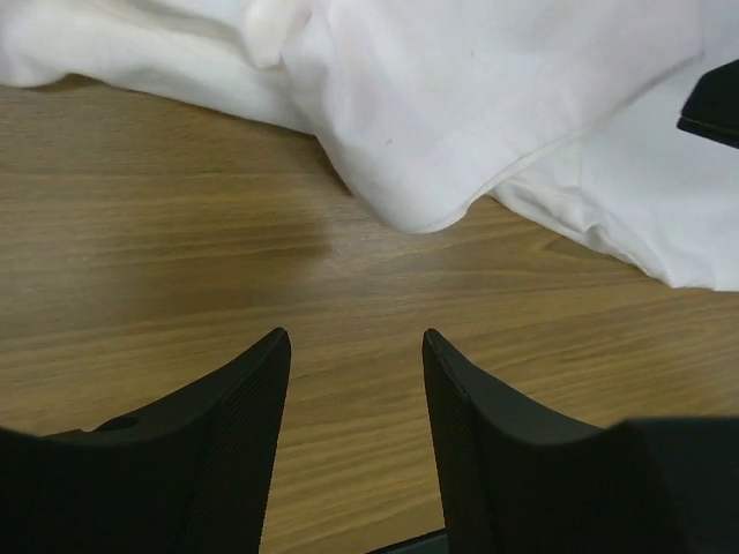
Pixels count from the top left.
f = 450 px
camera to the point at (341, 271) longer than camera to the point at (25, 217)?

Yes

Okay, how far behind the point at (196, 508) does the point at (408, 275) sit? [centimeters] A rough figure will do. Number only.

14

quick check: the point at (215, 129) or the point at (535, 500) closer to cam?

point at (535, 500)

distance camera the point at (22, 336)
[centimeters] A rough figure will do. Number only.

16

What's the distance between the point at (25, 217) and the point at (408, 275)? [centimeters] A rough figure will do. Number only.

15

